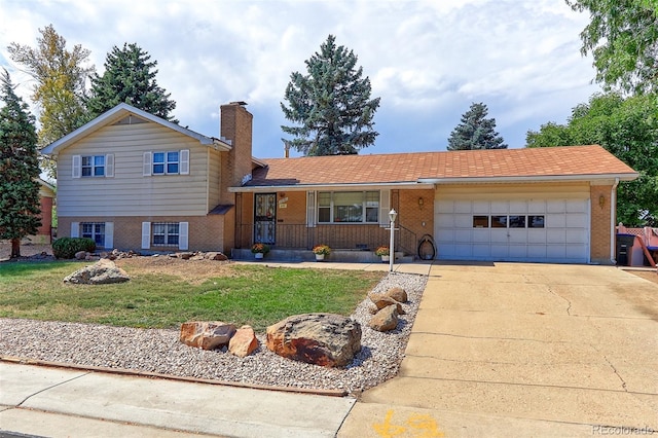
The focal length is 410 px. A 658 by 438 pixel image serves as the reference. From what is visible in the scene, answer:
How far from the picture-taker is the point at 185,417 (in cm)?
355

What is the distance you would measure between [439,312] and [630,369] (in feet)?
9.54

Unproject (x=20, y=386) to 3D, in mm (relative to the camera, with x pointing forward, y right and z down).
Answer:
(4219, -3171, 1715)

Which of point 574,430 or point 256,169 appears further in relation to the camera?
point 256,169

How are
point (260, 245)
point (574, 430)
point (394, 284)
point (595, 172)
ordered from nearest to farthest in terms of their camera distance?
point (574, 430) < point (394, 284) < point (595, 172) < point (260, 245)

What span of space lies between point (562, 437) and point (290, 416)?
219cm

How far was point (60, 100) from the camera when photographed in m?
28.4

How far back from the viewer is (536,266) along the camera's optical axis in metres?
12.4

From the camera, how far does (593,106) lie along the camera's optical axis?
27.3m

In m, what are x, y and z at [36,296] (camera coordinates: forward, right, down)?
(8.02, -5.70, 1.51)

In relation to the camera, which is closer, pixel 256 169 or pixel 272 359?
pixel 272 359

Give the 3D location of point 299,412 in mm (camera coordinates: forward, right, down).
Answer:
(3643, -260, 1717)

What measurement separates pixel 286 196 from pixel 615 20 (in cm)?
1179

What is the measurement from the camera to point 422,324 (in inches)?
255

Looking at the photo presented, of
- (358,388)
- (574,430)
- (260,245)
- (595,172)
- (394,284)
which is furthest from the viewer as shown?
(260,245)

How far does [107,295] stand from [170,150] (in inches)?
371

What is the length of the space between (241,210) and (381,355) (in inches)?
482

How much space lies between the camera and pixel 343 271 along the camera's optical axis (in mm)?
11281

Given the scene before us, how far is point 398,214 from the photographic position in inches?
591

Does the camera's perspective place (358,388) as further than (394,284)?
No

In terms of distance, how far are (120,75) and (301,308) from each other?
98.5 ft

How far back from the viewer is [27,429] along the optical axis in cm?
337

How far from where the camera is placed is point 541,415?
362 cm
